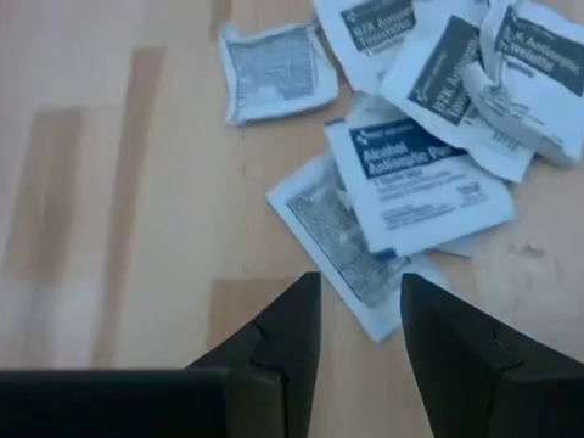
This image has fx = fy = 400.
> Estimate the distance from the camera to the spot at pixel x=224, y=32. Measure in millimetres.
167 millimetres
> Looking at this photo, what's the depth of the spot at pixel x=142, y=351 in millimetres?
141 millimetres
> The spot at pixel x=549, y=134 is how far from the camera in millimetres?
121 millimetres
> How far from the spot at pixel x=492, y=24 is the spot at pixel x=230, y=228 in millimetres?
114 millimetres
